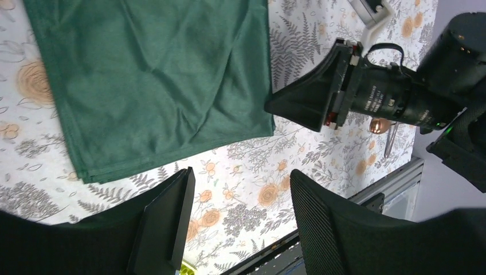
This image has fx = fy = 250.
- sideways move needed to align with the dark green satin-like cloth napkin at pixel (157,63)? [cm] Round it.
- Left by 9 cm
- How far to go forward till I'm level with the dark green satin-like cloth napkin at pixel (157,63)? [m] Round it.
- 0.15 m
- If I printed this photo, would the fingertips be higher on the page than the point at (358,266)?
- Yes
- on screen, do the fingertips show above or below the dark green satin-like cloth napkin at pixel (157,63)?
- Below
